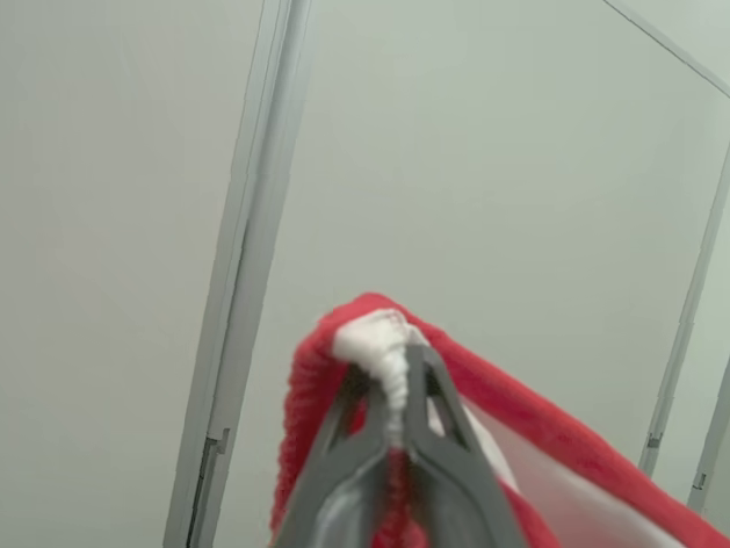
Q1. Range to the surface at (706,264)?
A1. Maybe 1.192 m.

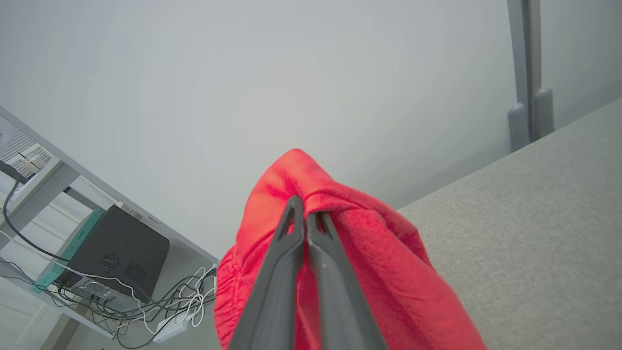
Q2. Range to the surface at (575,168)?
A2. Maybe 0.289 m.

